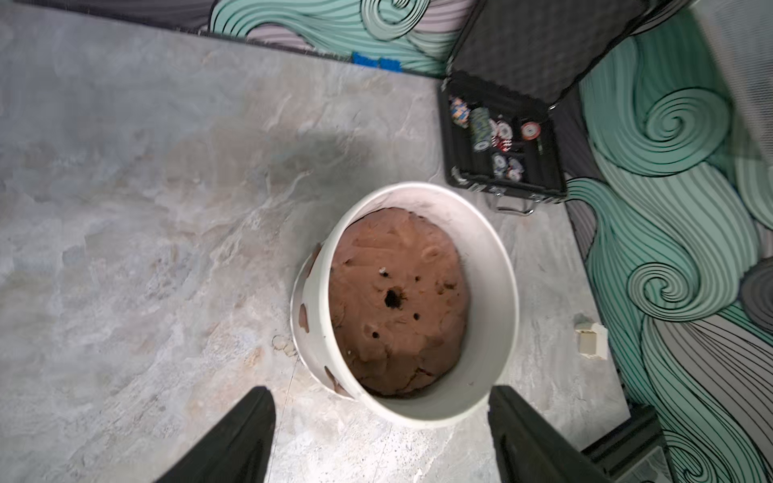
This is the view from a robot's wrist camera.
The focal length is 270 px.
Input: How much more forward travel do the fingers need to be level with the white ribbed ceramic pot at [495, 318] in metres?
Output: 0.16 meters
Input: To grab the white ribbed ceramic pot at [495, 318], do I steer left or right?
Output: right
